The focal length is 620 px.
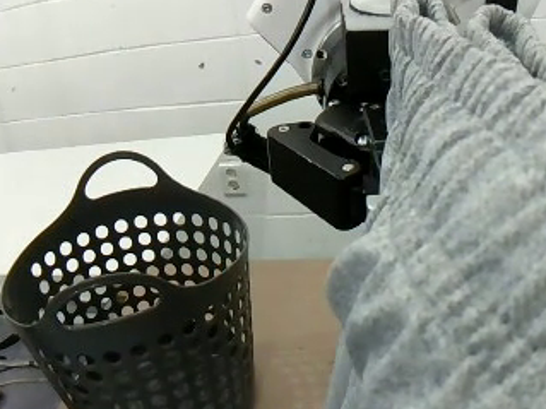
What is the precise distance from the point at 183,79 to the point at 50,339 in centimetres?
152.1

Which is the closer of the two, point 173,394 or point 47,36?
point 173,394

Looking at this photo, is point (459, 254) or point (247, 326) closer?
point (459, 254)

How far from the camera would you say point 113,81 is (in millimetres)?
1947

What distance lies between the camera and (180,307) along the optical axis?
0.475m

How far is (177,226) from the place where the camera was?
26.29 inches

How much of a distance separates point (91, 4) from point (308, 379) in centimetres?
158.3

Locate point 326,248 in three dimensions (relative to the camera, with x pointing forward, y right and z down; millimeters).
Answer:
(2194, 188, 158)

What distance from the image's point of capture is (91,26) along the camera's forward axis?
188.8 cm

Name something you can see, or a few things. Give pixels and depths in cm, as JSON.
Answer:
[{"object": "gathered waistband", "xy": [531, 300], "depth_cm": 7.7}]

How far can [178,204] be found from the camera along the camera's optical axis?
0.655m

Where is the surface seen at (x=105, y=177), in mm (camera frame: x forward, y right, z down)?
(1273, -354, -57)

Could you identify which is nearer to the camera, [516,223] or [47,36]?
[516,223]

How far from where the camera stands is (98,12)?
73.45 inches

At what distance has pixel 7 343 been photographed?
228.5 centimetres

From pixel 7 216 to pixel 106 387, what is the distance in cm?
78.8

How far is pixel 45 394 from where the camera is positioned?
1.997 meters

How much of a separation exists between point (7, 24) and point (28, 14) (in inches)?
3.69
